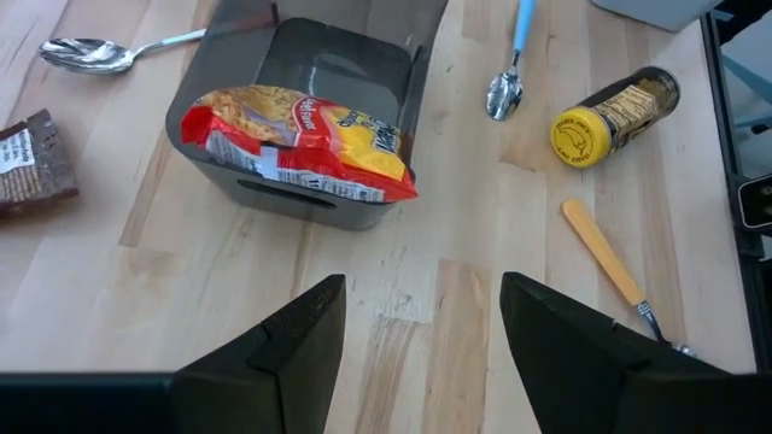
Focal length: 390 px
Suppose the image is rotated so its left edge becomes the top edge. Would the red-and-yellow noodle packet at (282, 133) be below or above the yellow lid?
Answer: Above
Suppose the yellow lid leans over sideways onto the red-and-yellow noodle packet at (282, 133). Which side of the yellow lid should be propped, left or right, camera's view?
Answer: Left
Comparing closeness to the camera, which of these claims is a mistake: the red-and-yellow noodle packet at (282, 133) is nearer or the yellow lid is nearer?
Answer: The yellow lid is nearer
